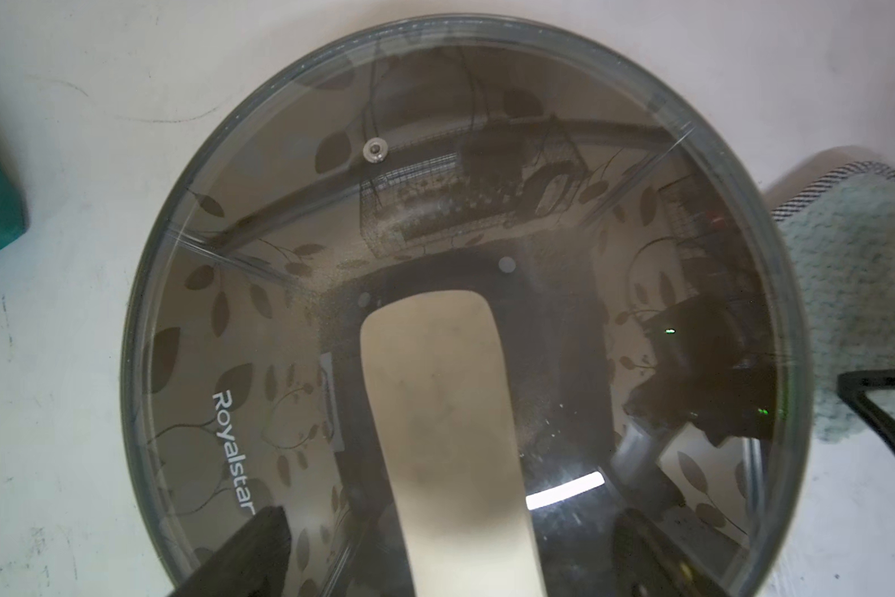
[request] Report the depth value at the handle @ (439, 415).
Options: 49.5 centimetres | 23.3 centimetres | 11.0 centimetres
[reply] 11.0 centimetres
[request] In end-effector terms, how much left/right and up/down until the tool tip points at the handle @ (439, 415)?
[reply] Left 0.3 centimetres and up 1.3 centimetres
